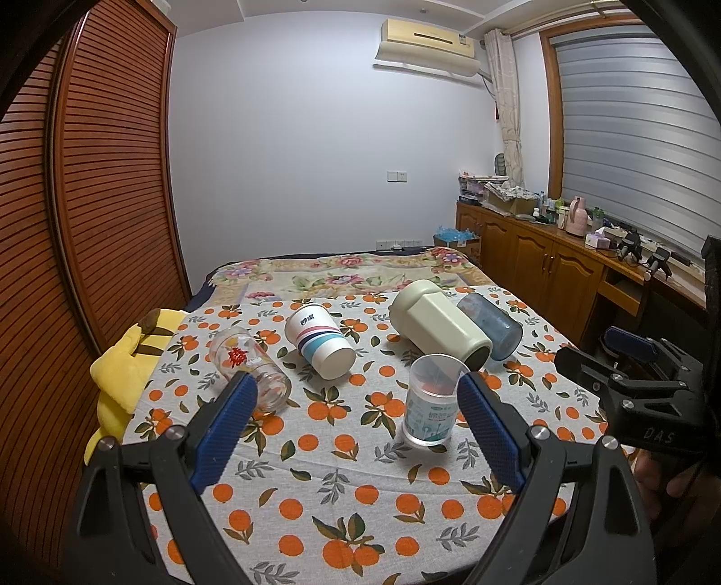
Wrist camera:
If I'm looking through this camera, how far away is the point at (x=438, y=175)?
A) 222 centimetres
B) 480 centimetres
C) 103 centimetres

A

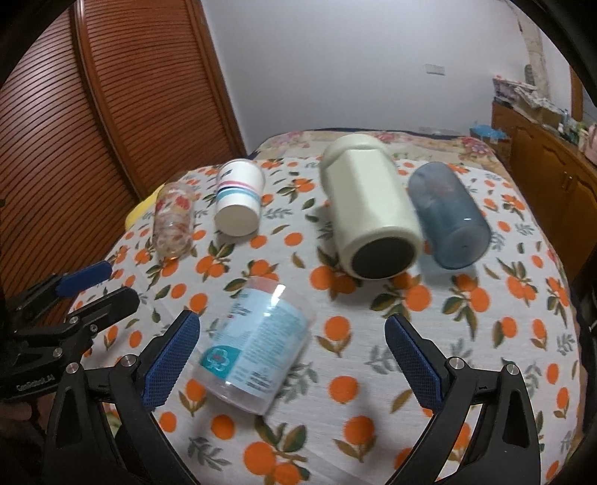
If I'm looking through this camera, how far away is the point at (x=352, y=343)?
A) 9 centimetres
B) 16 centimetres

B

